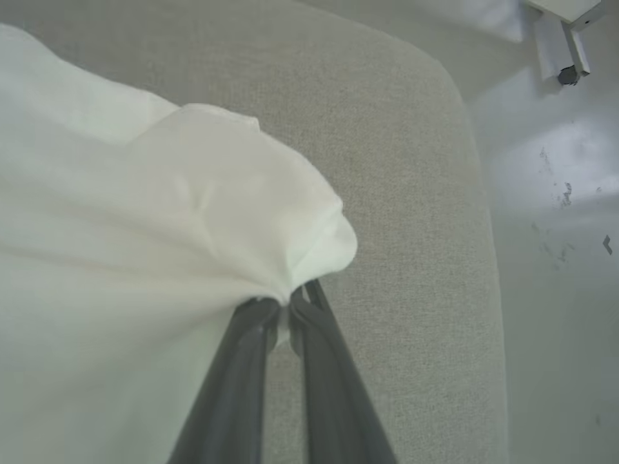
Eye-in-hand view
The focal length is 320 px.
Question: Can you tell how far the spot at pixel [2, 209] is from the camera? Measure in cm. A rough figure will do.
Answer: 13

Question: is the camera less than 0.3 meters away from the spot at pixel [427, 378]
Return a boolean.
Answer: true

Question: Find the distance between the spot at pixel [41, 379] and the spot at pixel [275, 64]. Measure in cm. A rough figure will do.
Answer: 23

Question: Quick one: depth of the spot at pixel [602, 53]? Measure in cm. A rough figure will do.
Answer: 123

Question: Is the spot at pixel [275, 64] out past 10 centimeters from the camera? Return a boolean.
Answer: true

